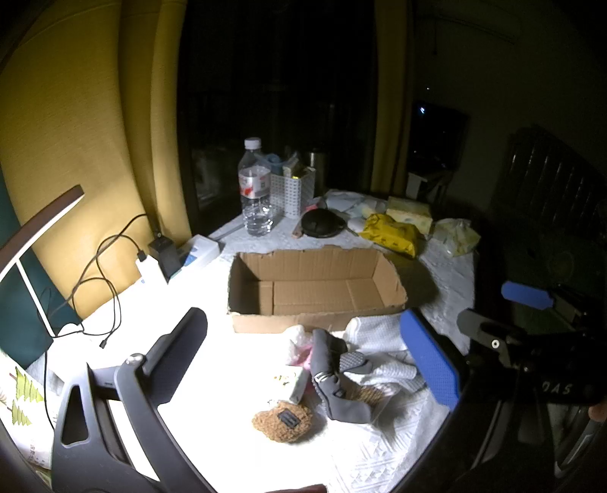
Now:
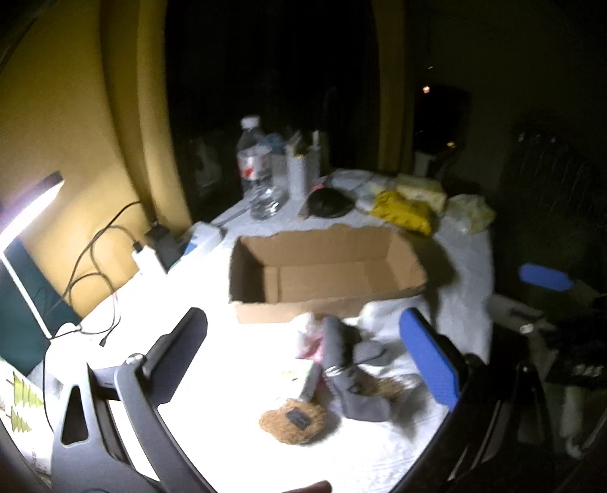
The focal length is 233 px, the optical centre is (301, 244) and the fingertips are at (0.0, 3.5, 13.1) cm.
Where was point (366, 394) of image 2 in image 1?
[349, 399]
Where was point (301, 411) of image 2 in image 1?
[291, 412]
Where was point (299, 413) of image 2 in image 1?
[289, 414]
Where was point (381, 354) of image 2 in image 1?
[364, 364]
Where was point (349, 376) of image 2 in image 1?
[335, 382]
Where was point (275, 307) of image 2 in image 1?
[269, 319]
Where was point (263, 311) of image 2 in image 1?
[258, 322]
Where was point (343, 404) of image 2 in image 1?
[329, 407]
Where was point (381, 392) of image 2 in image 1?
[363, 398]
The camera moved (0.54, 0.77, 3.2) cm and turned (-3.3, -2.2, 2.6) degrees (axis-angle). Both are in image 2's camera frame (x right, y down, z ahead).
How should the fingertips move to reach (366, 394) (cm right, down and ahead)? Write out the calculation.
Match in image 1: (349, 399)
Lens distortion: too large to triangulate
Estimated depth ≈ 20.2 cm
Right of the camera ≈ 6.9 cm
Down from the camera ≈ 15.9 cm
Offset = (right, down, depth) − fingertips = (6.9, 15.9, 20.2) − (0.0, 3.5, 13.1) = (6.9, 12.4, 7.1) cm
Between the fingers? no
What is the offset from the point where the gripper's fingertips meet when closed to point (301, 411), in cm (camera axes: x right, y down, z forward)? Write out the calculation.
Match in image 1: (291, 412)
Lens distortion: too large to triangulate
Estimated depth ≈ 19.6 cm
Right of the camera ≈ 0.0 cm
Down from the camera ≈ 17.4 cm
Offset = (right, down, depth) − fingertips = (0.0, 17.4, 19.6) − (0.0, 3.5, 13.1) = (0.0, 13.9, 6.5) cm
Between the fingers? no
